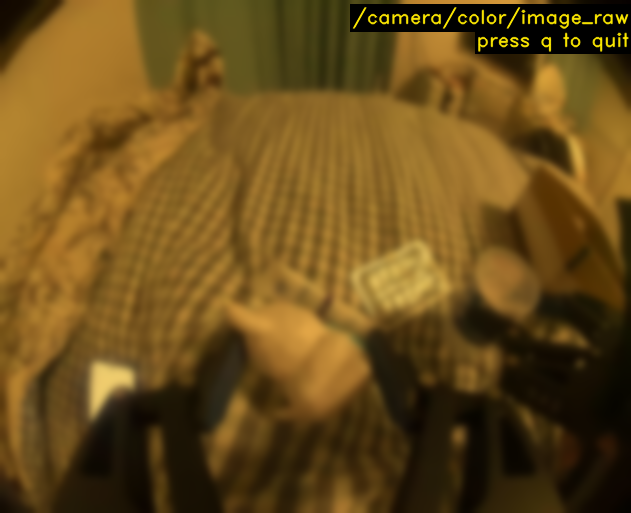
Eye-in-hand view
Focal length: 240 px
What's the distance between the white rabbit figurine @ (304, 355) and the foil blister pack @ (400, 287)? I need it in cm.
about 16.9 centimeters

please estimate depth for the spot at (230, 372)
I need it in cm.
about 8.3 centimeters

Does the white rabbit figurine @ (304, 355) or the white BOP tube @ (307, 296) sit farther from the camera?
the white BOP tube

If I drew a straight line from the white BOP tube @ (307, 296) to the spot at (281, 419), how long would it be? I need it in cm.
about 9.5 centimeters

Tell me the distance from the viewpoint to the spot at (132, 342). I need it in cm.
about 19.9 centimeters

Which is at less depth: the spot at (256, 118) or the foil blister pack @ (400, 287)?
the foil blister pack @ (400, 287)

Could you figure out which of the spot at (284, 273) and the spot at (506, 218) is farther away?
the spot at (506, 218)

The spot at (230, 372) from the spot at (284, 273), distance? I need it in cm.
about 10.2 centimeters

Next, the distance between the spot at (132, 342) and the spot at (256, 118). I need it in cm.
about 42.2 centimeters

